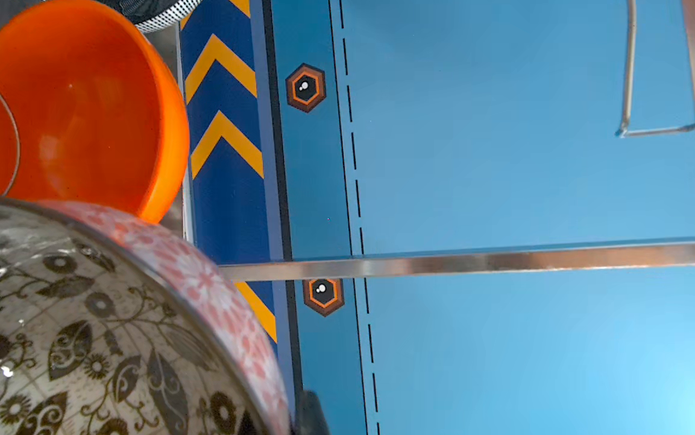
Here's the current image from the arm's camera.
From the camera's point of view, is point <102, 115> more than 0.14 meters away? -> yep
Point <287, 232> — depth? Tell me briefly. -> Roughly 0.431 meters.
From where this photo was taken, how far away is point <285, 365>? Answer in a sentence. -> Point <285, 365> sits about 0.441 meters away.
Depth estimate for point <33, 194>, please. Tell me briefly. -> Depth: 0.178 meters.
Tell me the distance from the viewpoint to point <245, 187>. Answer in a sentence. -> It's about 0.439 meters away.
how far between point <102, 115> and point <319, 212>
Tell me briefly. -> approx 0.256 meters
Depth of point <319, 212> from the viewer? Tell me briefly. -> Estimated at 0.421 meters.
Need depth of point <657, 362> from the camera. Tell me briefly. -> About 0.366 meters from the camera.
